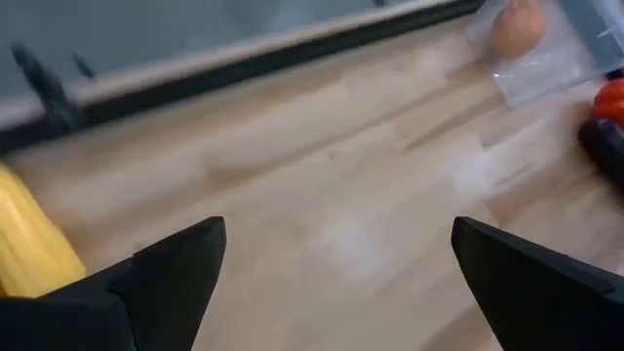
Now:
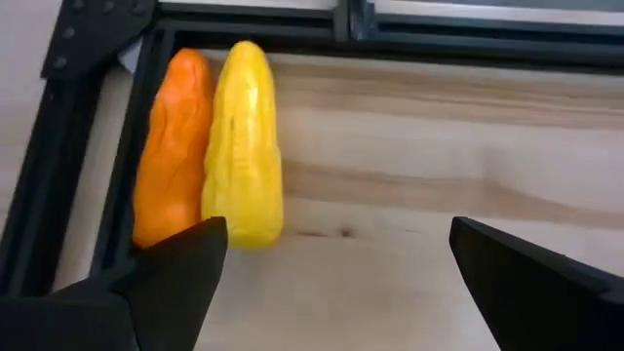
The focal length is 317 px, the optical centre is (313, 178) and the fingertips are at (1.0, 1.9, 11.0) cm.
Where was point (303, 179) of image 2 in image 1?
[94, 230]
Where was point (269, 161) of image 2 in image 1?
[49, 238]
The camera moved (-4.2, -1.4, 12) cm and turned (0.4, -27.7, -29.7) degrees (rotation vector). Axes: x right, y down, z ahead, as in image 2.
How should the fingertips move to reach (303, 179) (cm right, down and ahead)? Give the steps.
Same point in image 1: (94, 230)
Lens distortion: small, but there's too little parallax to triangulate reliably
Estimated depth ≈ 19.5 cm
Right of the camera = (x - centre x) * depth / focal length = (303 - 313) * 19.5 / 317 = -0.6 cm
Down from the camera = (y - centre y) * depth / focal length = (179 - 178) * 19.5 / 317 = 0.1 cm
Offset = (right, down, depth) - fingertips = (-0.6, 0.1, 19.5) - (1.0, 1.9, 11.0) = (-1.6, -1.8, 8.5) cm
Is that point where the fingertips would close? no
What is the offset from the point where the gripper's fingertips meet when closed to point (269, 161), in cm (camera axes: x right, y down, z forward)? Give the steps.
Same point in image 1: (49, 238)
Lens distortion: small, but there's too little parallax to triangulate reliably
Estimated depth ≈ 16.3 cm
Right of the camera = (x - centre x) * depth / focal length = (269 - 313) * 16.3 / 317 = -2.3 cm
Down from the camera = (y - centre y) * depth / focal length = (161 - 178) * 16.3 / 317 = -0.9 cm
Offset = (right, down, depth) - fingertips = (-2.3, -0.9, 16.3) - (1.0, 1.9, 11.0) = (-3.3, -2.8, 5.3) cm
Is that point where the fingertips would close? no
